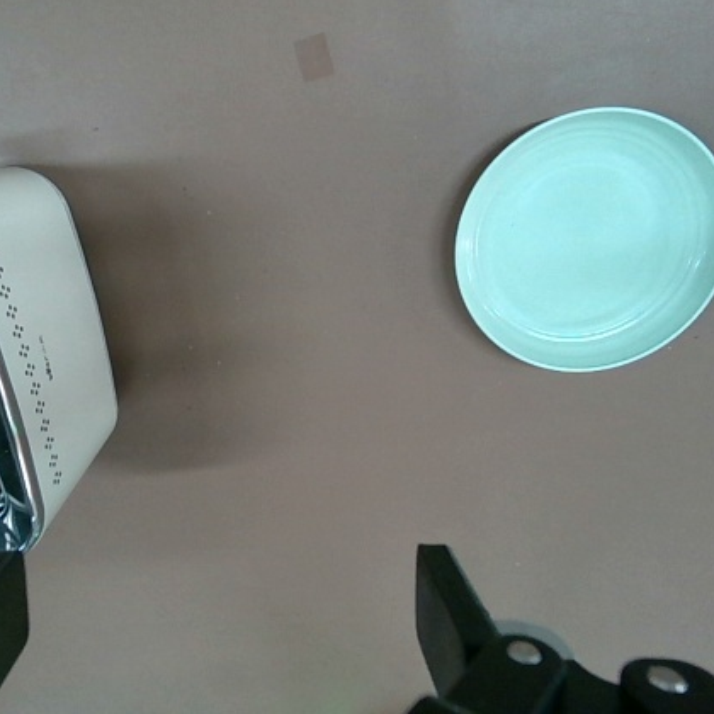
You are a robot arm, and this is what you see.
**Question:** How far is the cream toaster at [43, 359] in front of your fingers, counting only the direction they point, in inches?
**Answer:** 10.8 in

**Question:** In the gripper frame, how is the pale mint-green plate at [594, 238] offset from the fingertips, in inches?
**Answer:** right by 10.2 in, up by 3.5 in, forward by 13.6 in

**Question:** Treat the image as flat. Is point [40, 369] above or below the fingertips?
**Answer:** above

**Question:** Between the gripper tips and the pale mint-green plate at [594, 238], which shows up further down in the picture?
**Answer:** the gripper tips

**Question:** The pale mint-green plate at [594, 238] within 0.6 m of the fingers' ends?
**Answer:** yes

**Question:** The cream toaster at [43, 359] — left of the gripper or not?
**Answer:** yes

